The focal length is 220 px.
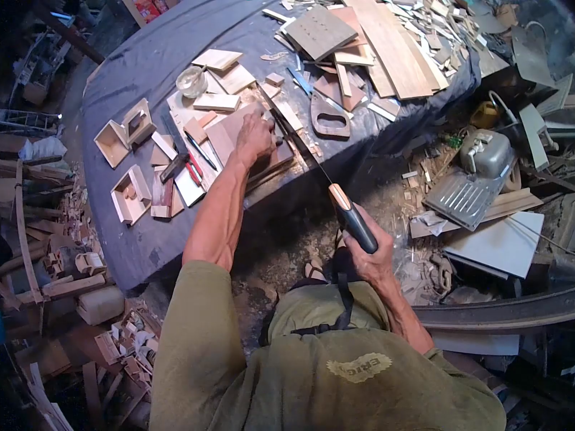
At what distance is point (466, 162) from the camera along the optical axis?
1035 millimetres

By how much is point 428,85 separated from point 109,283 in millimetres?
2367

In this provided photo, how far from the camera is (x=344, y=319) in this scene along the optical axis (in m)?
0.38

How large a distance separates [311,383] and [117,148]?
847 millimetres

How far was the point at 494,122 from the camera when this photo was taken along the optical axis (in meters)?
1.29

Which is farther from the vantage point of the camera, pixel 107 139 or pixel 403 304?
pixel 107 139

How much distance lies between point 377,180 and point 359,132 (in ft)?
2.78

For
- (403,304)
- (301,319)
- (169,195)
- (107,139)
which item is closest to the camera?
(403,304)

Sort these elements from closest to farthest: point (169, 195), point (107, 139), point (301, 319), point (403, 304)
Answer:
point (403, 304) → point (301, 319) → point (169, 195) → point (107, 139)

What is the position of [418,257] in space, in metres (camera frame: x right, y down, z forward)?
(0.858, 0.281, 1.247)

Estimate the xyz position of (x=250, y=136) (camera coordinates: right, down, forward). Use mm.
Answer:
(-74, -156, 412)

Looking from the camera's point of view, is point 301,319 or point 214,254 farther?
point 301,319

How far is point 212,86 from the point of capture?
0.55 m

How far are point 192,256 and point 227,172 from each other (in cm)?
15.8

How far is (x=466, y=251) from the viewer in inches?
39.56

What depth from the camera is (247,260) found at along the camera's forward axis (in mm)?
1307

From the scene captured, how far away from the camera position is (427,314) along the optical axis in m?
1.07

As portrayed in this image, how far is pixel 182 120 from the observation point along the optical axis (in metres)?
0.54

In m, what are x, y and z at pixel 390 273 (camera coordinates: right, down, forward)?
(0.171, 0.098, 0.333)

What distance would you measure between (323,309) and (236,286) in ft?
3.40

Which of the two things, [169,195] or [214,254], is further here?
[169,195]

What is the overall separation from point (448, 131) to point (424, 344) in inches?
67.31

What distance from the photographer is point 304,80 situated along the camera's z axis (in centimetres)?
54.7
